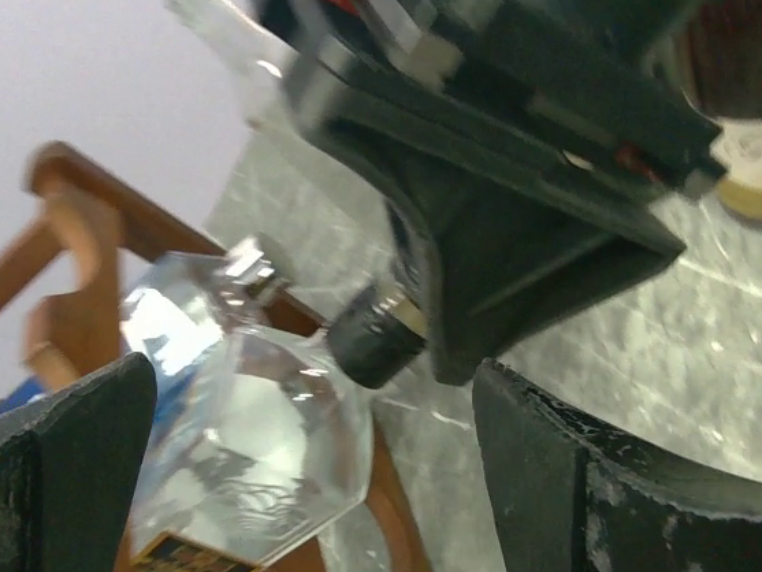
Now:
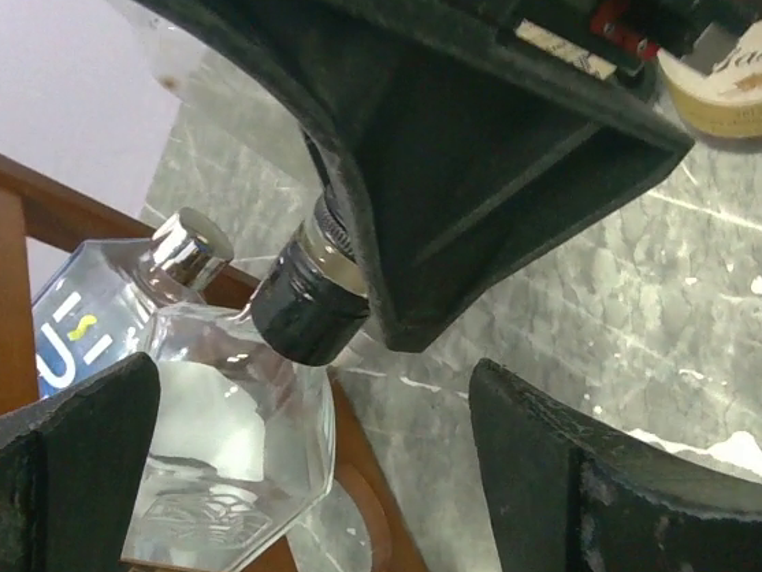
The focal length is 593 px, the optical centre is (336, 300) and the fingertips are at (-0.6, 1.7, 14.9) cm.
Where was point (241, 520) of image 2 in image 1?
[286, 513]
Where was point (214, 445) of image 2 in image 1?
[267, 445]
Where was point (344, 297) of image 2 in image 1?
[406, 335]
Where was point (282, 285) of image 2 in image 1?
[357, 319]
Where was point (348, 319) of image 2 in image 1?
[403, 353]
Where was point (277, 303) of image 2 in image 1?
[350, 333]
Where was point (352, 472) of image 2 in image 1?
[379, 496]
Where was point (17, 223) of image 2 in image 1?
[115, 231]
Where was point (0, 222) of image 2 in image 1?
[104, 229]
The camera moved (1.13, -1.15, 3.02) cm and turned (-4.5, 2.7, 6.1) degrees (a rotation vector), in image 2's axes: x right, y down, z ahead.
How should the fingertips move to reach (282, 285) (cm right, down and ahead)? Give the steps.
Same point in image 1: (357, 319)
Lens distortion: small
Corrected for the turn = (357, 319) rotated by (4.5, -2.7, -6.1) degrees = (329, 272)
Disparity in x = 329 − 282 = 47 px
Pixels from centre = 329 − 336 = -7 px
Depth = (focal length × move right − pixels from centre × move ahead) / disparity = (593 × 1.13 − (-7) × 3.02) / 47 = (670.09 − (-21.14)) / 47 = 691.23 / 47 = 14.7 cm
Right of the camera = (x − centre x) × depth / focal length = (282 − 336) × 14.7 / 593 = -1.3 cm
Down from the camera = (y − centre y) × depth / focal length = (285 − 300) × 14.7 / 593 = -0.4 cm
Offset = (right, down, depth) − fingertips = (-1.3, -0.4, 14.7) − (-0.6, 1.7, 14.9) = (-0.7, -2.1, -0.2) cm
Between the fingers? maybe
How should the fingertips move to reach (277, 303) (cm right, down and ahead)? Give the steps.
Same point in image 1: (350, 333)
Lens distortion: small
Corrected for the turn = (350, 333) rotated by (4.5, -2.7, -6.1) degrees = (323, 286)
Disparity in x = 323 − 277 = 46 px
Pixels from centre = 323 − 336 = -13 px
Depth = (focal length × move right − pixels from centre × move ahead) / disparity = (593 × 1.13 − (-13) × 3.02) / 46 = (670.09 − (-39.26)) / 46 = 709.35 / 46 = 15.4 cm
Right of the camera = (x − centre x) × depth / focal length = (277 − 336) × 15.4 / 593 = -1.5 cm
Down from the camera = (y − centre y) × depth / focal length = (303 − 300) × 15.4 / 593 = 0.1 cm
Offset = (right, down, depth) − fingertips = (-1.5, 0.1, 15.4) − (-0.6, 1.7, 14.9) = (-0.9, -1.6, 0.5) cm
Between the fingers? no
